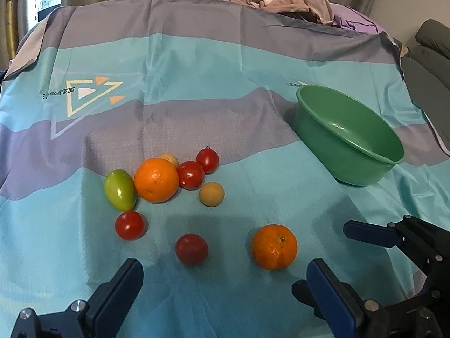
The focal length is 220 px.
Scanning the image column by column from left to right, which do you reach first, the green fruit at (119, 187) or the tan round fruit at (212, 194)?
the green fruit
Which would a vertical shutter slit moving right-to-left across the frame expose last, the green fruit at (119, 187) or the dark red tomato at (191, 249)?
the green fruit
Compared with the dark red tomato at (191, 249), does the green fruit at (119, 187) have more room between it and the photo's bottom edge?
yes
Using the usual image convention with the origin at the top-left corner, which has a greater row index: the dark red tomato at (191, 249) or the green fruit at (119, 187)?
the dark red tomato
